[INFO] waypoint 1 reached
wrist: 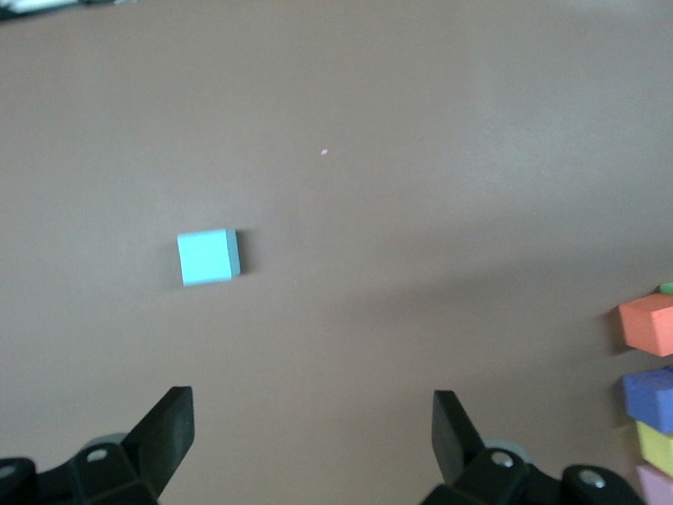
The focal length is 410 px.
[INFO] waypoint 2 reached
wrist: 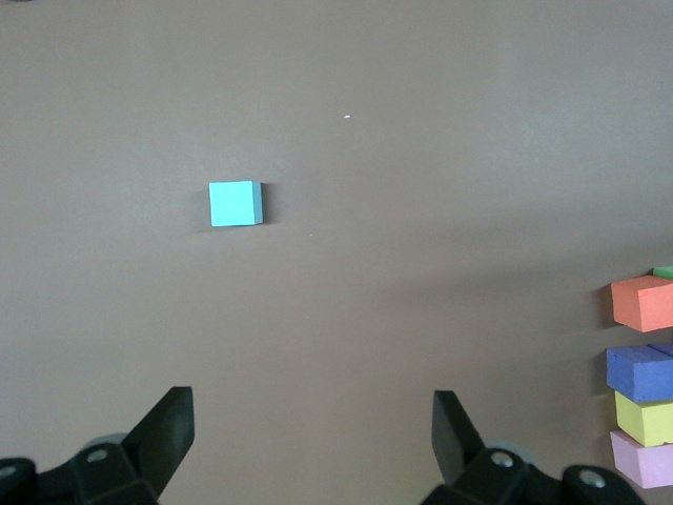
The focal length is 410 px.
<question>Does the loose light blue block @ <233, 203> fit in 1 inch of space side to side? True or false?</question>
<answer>false</answer>
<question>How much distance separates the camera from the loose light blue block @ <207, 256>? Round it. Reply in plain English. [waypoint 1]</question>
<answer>19 inches from the camera.</answer>
